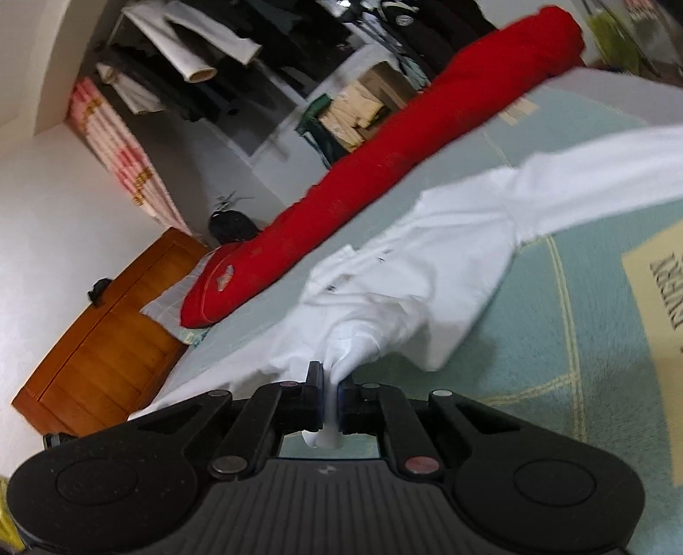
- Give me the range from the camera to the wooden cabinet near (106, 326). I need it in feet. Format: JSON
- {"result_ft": 4.2}
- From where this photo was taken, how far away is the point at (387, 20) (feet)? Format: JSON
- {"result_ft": 4.0}
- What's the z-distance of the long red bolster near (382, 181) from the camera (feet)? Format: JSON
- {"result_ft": 2.5}
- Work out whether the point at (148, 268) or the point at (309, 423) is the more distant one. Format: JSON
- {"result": "point at (148, 268)"}
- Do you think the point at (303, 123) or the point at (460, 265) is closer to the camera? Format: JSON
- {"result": "point at (460, 265)"}
